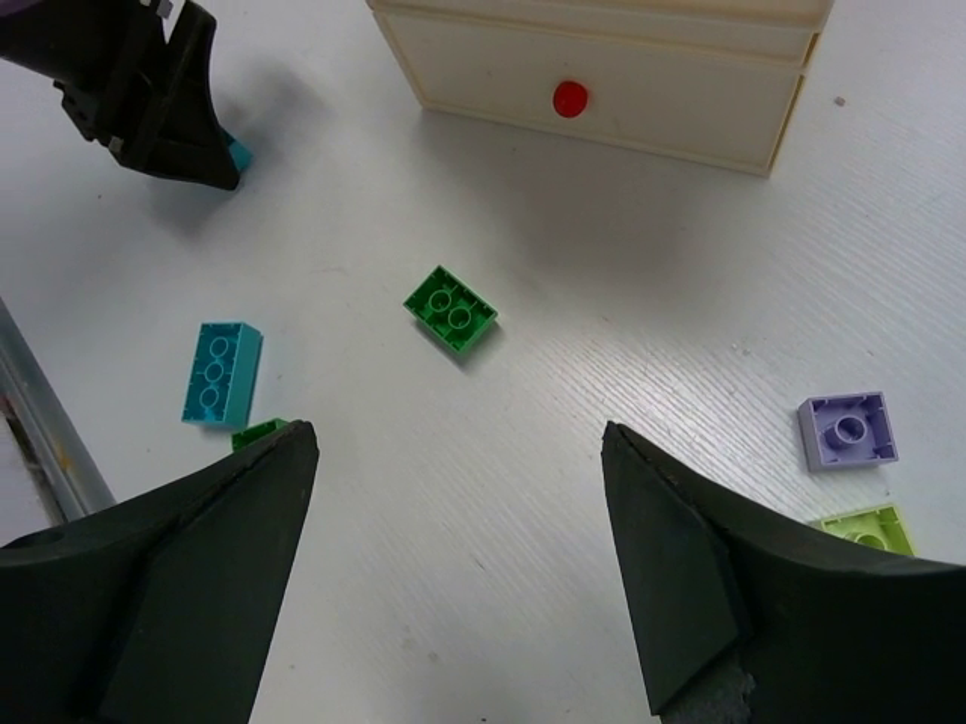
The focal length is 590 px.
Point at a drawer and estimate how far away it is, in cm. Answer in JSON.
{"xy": [696, 106], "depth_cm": 30.0}
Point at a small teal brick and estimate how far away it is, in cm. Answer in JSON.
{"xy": [230, 346], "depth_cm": 36.6}
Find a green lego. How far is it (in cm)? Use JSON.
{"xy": [444, 302], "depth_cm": 34.3}
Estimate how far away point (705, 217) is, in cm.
33.1
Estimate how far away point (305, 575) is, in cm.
33.3
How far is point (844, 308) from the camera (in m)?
0.299
